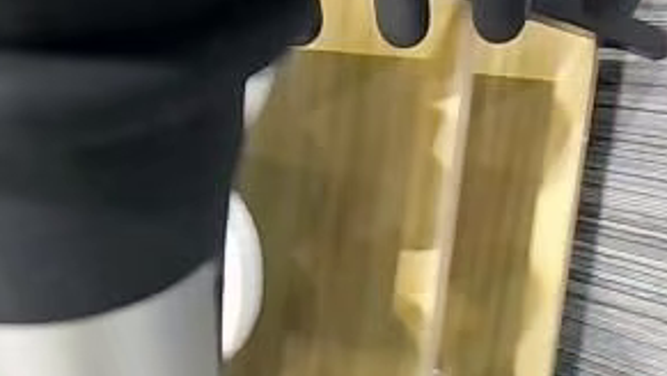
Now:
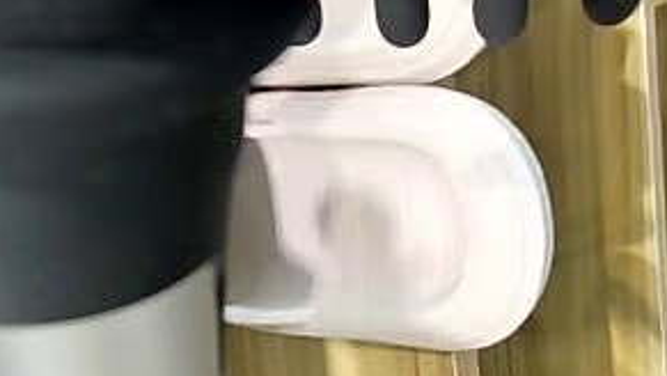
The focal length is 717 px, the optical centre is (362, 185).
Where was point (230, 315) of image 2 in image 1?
hidden
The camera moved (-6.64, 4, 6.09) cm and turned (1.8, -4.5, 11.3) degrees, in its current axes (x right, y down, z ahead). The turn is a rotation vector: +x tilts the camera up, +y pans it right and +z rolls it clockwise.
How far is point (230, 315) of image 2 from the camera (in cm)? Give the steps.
Same point in image 1: hidden, so can't triangulate
Estimated depth ≈ 32.4 cm
